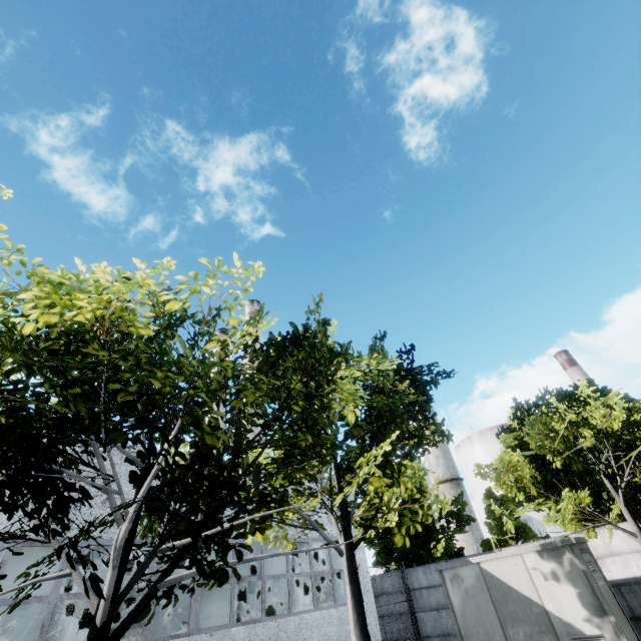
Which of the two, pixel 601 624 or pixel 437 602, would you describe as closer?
pixel 601 624

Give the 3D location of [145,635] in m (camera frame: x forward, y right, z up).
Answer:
(9.06, -4.94, -8.91)

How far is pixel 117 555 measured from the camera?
4332 mm

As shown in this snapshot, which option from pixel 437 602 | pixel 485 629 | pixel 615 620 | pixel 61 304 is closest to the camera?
pixel 61 304

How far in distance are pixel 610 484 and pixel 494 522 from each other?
1588cm

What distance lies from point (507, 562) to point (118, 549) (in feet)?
46.1

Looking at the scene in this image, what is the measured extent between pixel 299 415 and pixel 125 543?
12.0 feet

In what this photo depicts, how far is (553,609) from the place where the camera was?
10.9m

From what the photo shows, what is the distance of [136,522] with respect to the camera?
527 cm

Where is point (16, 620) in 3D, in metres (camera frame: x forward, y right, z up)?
(64.25, -60.94, -60.13)

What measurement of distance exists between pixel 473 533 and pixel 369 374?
61669mm

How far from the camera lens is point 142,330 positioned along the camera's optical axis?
4547mm

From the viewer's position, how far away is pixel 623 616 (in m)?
10.8

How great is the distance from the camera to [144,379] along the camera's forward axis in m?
4.28

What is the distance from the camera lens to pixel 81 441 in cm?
523

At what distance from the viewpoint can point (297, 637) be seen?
1189 cm

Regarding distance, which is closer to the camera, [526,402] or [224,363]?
[224,363]

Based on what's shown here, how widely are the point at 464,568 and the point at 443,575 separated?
102 cm

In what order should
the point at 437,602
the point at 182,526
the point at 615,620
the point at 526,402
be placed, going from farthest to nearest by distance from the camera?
the point at 526,402 → the point at 437,602 → the point at 615,620 → the point at 182,526

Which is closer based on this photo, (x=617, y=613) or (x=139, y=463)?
(x=139, y=463)

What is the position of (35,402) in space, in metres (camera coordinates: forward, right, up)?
(4.36, -3.88, -1.11)

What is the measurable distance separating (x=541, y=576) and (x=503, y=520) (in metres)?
15.5

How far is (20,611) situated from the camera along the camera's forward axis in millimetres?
24000
